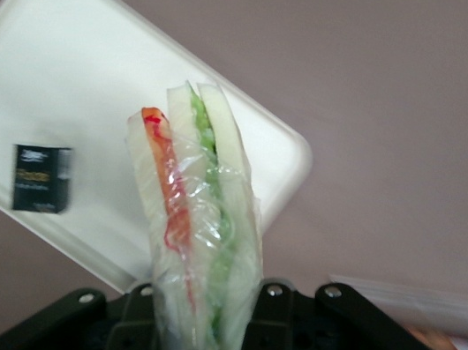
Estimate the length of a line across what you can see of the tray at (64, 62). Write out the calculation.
Actual size ≈ 27.5 cm
Edge pixels: (42, 237), (183, 48)
Size in the image = √((183 - 42)² + (237 - 48)²) = 236 px
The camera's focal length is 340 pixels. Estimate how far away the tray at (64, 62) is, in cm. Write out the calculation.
Depth = focal length × actual size / size in the image = 340 × 27.5 / 236 = 39.6 cm
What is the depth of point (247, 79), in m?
0.395
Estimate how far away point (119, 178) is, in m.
0.393
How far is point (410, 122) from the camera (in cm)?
40.3
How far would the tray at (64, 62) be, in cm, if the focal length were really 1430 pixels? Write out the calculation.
Depth = focal length × actual size / size in the image = 1430 × 27.5 / 236 = 166.6 cm
